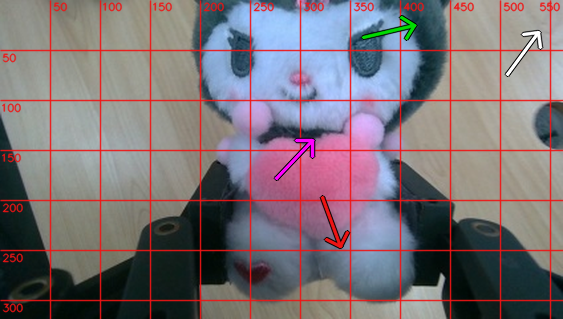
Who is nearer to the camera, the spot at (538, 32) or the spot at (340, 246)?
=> the spot at (340, 246)
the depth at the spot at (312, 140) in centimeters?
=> 7.6 cm
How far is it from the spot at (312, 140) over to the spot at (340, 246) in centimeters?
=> 2.8 cm
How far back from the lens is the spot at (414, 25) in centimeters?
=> 7.1 cm
